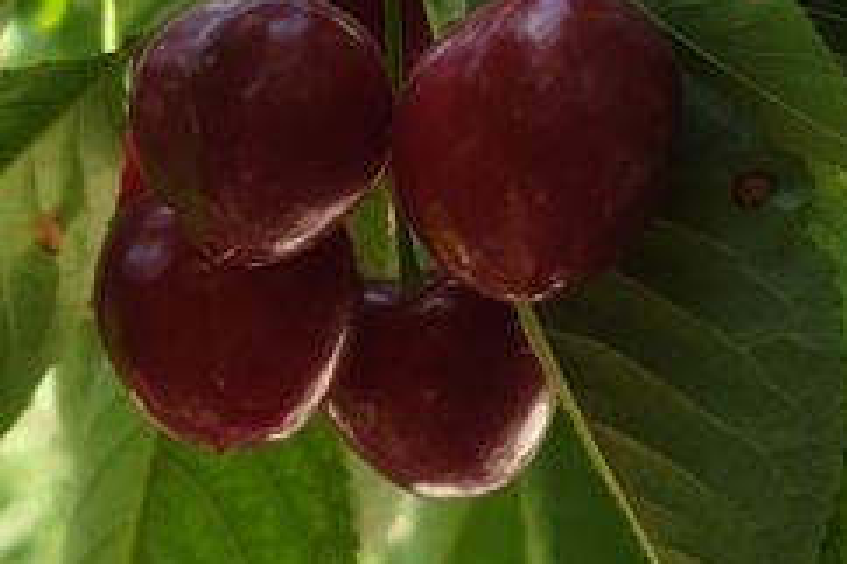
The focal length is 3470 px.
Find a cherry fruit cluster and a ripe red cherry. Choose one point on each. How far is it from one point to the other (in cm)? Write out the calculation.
Cherry fruit cluster: at (299, 169), depth ≈ 25.4 cm
Ripe red cherry: at (537, 138), depth ≈ 23.9 cm
Offset in the image plane ≈ 1.7 cm
Depth offset = 25.4 − 23.9 = 1.5 cm
Straight-line distance = √(offset in the image plane² + depth offset²) = √(1.7² + 1.5²) = 2.3 cm
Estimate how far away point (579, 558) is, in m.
0.41
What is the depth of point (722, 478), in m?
0.24
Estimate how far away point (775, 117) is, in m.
0.24
